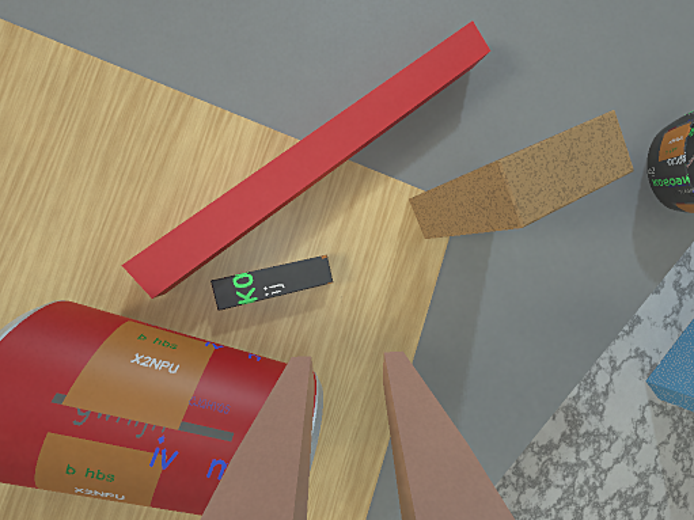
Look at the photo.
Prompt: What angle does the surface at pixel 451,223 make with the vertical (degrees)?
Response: 0°

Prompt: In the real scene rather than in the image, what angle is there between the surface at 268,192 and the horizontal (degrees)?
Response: 0°

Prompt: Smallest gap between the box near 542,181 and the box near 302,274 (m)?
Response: 0.062 m

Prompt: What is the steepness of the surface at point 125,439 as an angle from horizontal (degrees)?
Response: 7°

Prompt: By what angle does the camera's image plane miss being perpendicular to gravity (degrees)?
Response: 12°

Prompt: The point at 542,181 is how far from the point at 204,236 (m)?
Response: 0.152 m

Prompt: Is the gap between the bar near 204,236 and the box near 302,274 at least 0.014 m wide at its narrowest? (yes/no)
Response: no

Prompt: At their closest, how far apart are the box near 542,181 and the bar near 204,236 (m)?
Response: 0.041 m

